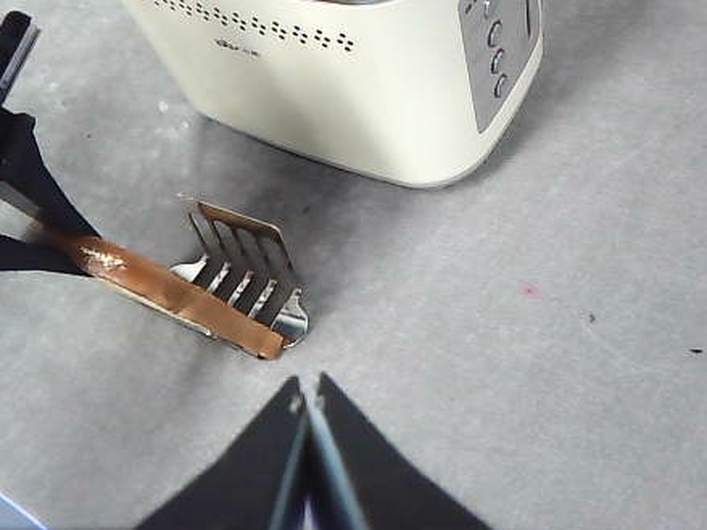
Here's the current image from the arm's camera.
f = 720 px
**Robot self-check: advance 10 cm in gripper direction; still short of the toaster at (348, 15)? Yes or no?**
yes

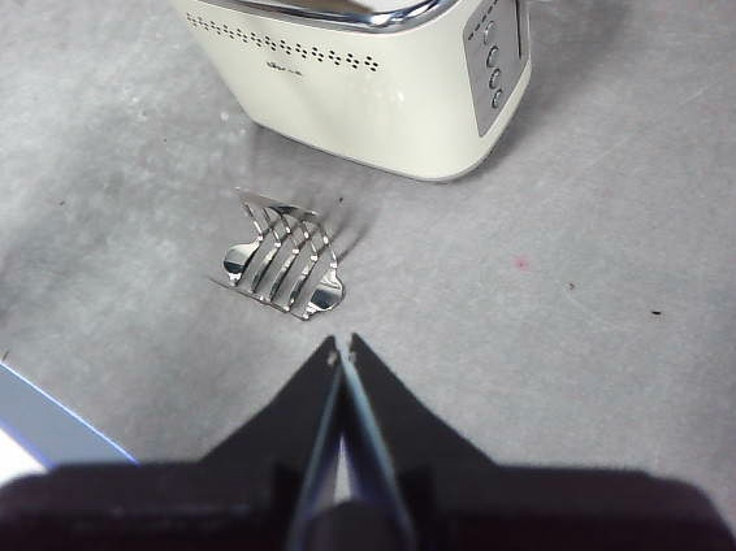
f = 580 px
**Robot self-check: advance 20 cm in gripper direction; still short of the toaster at (368, 44)? Yes or no?**
yes

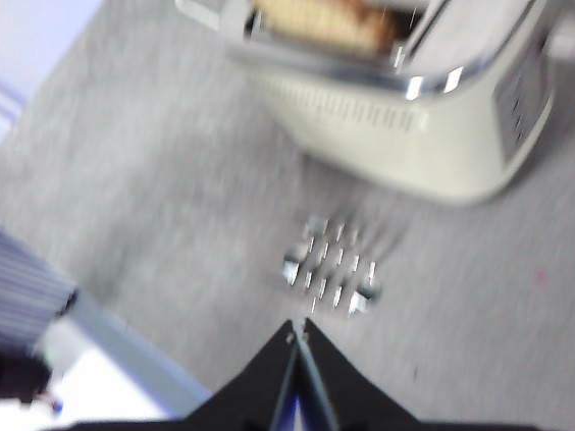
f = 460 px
**Robot self-check: advance 50 cm in gripper direction; still short of the toaster at (438, 117)? Yes or no?**
no

